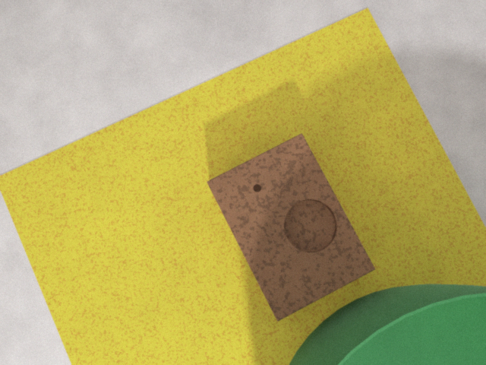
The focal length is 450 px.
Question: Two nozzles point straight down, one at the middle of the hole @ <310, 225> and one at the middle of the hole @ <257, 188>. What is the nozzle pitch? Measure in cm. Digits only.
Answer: 3.7

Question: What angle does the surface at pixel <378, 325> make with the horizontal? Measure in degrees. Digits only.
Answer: 89

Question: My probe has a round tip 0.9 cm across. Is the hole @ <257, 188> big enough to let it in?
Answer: no

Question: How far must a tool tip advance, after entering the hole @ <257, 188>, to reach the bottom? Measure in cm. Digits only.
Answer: 0.6

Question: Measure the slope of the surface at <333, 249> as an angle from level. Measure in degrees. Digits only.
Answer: 1

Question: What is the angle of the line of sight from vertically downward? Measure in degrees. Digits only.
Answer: 7

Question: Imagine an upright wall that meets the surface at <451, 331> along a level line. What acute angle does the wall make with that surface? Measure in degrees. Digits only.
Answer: 90

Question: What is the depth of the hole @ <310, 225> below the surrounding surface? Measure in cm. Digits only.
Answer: 0.6

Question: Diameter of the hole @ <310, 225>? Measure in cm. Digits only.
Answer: 3.0

